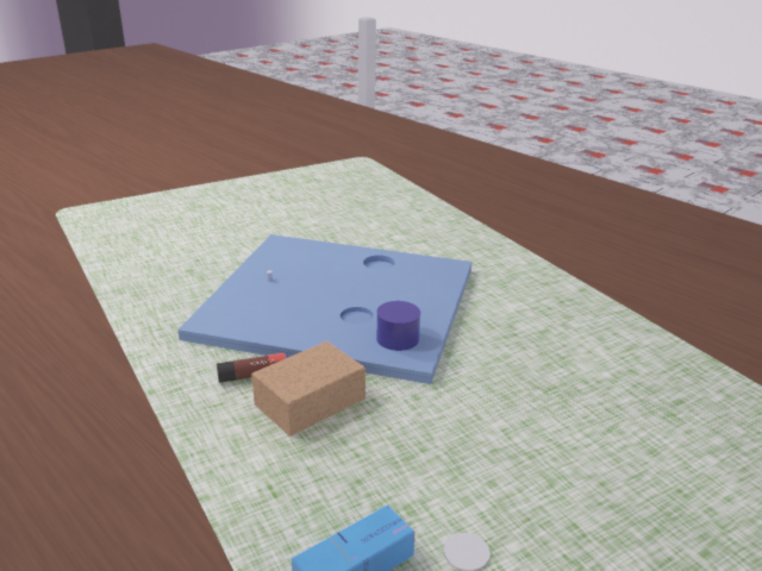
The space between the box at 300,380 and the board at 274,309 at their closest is 0.6 cm.
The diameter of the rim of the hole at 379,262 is 3.0 cm.
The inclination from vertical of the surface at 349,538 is 90°.
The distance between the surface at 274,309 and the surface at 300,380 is 12.5 cm.
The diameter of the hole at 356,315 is 2.7 cm.
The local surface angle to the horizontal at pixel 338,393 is 90°.
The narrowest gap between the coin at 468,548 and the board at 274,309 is 14.0 cm.
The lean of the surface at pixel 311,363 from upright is 90°.
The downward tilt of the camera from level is 29°.
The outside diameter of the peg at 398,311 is 3.3 cm.
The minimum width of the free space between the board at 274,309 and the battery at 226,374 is 0.8 cm.
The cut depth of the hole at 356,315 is 0.4 cm.
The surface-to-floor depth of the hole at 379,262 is 0.7 cm.
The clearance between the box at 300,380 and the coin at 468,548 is 12.6 cm.
